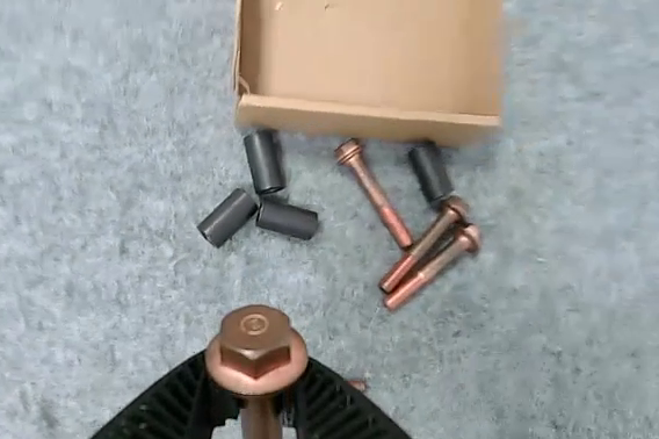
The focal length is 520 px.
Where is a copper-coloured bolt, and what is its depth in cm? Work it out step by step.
Pixel: (466, 240)
Edges: (384, 300), (479, 231)
Span in the image = √((479 − 384)² + (300 − 231)²) = 117 px
Real span ≈ 7.1 cm
Distance = focal length × real span ÷ span in the image = 520 × 7.1 ÷ 117 = 31.6 cm
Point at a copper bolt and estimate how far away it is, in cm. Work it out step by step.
Pixel: (348, 153)
Edges: (343, 142), (402, 248)
Span in the image = √((402 − 343)² + (248 − 142)²) = 121 px
Real span ≈ 7.4 cm
Distance = focal length × real span ÷ span in the image = 520 × 7.4 ÷ 121 = 31.8 cm
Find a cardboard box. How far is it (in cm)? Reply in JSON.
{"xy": [395, 70], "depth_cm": 33.3}
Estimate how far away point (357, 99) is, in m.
0.33
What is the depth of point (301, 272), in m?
0.33
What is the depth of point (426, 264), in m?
0.33
